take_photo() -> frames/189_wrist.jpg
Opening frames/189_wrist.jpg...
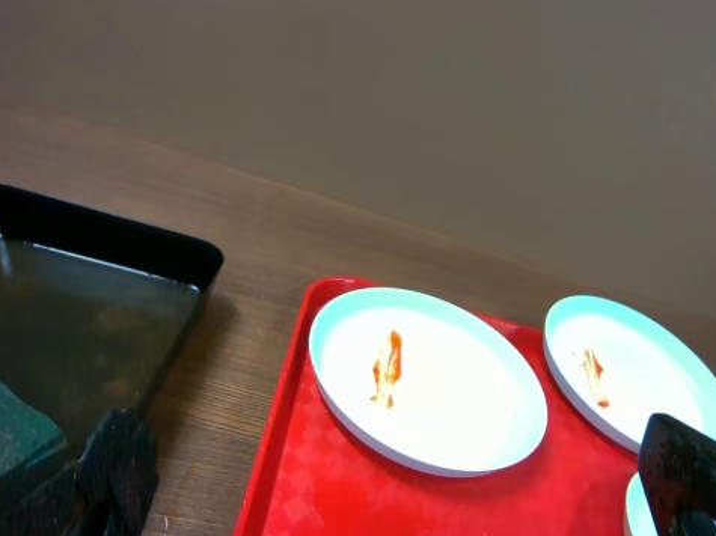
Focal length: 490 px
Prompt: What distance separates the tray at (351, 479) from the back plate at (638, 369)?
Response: roughly 322 millimetres

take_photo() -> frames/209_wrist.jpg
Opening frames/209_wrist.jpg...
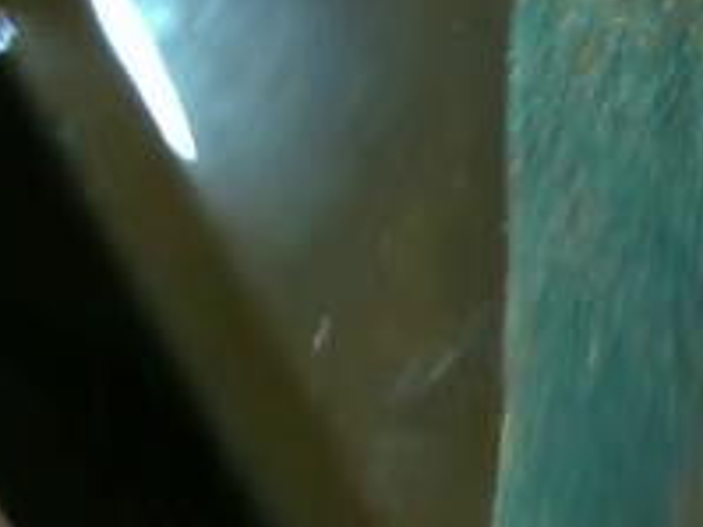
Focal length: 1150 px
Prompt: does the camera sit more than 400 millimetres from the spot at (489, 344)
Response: no

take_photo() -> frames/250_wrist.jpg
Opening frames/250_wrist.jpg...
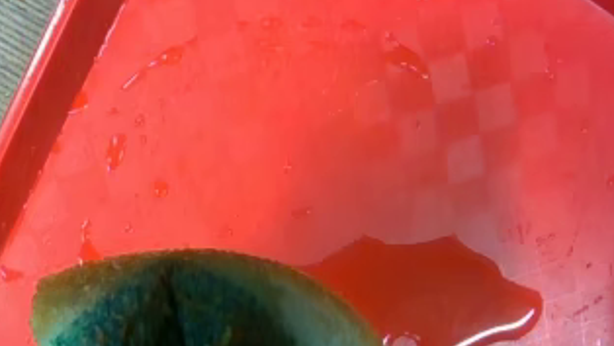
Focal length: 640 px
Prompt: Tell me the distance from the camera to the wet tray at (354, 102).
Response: roughly 193 millimetres

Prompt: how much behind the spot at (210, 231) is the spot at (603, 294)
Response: roughly 39 millimetres

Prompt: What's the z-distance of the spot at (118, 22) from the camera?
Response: roughly 172 millimetres

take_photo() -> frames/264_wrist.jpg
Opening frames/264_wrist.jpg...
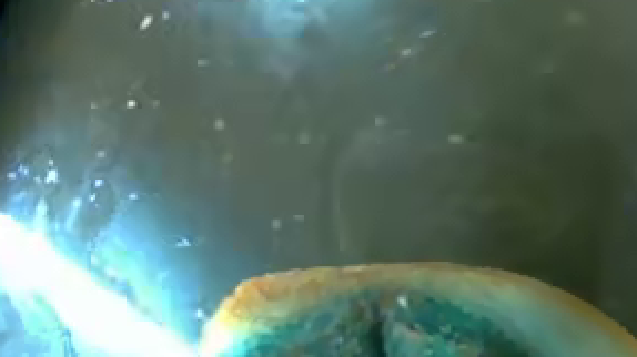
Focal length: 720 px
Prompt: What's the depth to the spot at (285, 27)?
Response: roughly 123 millimetres

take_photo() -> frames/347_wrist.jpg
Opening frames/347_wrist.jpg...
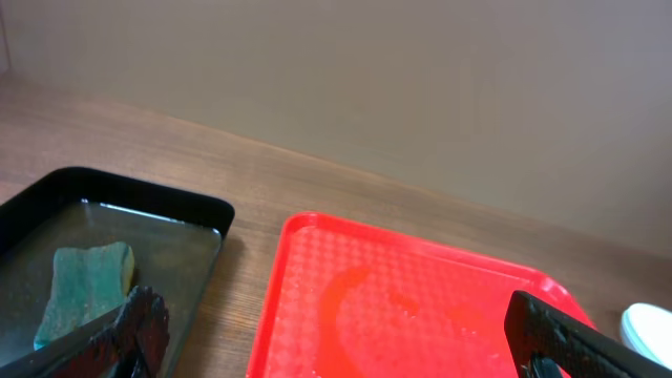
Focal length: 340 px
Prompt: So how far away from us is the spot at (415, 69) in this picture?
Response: roughly 545 millimetres

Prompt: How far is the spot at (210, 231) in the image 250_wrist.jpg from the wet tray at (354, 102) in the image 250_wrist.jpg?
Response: roughly 57 millimetres

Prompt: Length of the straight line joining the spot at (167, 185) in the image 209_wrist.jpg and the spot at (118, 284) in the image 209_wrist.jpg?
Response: roughly 19 millimetres

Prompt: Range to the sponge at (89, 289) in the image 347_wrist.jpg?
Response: roughly 261 millimetres

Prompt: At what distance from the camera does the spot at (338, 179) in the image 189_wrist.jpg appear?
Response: roughly 603 millimetres

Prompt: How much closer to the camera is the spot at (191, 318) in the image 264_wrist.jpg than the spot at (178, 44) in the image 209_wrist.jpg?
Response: 38 millimetres

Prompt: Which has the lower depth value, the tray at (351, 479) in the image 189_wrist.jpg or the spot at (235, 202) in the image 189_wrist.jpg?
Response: the tray at (351, 479) in the image 189_wrist.jpg

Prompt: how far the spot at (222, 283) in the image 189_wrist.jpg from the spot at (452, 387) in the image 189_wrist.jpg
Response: roughly 203 millimetres

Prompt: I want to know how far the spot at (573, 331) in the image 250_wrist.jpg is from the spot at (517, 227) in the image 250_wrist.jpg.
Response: roughly 45 millimetres

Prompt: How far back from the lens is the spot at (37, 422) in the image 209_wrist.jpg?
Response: roughly 184 millimetres

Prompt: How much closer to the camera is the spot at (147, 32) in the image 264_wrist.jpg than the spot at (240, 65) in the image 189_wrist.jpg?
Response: 416 millimetres

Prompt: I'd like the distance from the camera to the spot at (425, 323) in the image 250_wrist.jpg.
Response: roughly 213 millimetres

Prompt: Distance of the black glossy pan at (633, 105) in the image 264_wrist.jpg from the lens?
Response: roughly 114 millimetres

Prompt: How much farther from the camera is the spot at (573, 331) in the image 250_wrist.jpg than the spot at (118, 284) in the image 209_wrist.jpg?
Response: 36 millimetres

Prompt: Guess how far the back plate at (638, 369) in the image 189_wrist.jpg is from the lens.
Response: roughly 451 millimetres

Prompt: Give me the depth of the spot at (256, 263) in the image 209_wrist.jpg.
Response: roughly 182 millimetres

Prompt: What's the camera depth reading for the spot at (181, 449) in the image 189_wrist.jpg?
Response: roughly 275 millimetres

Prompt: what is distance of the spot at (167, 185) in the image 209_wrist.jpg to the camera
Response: roughly 184 millimetres

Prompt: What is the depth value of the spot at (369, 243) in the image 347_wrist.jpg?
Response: roughly 457 millimetres

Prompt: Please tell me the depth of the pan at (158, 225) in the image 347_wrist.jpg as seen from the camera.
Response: roughly 370 millimetres

